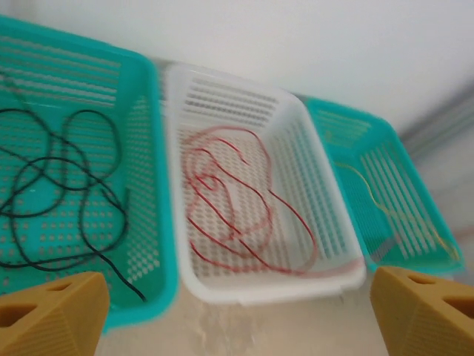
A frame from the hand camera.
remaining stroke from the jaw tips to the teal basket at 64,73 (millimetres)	347
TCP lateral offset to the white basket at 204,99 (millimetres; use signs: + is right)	-54
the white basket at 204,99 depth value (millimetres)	494
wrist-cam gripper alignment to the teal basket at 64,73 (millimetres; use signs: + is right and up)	(-238, 25)
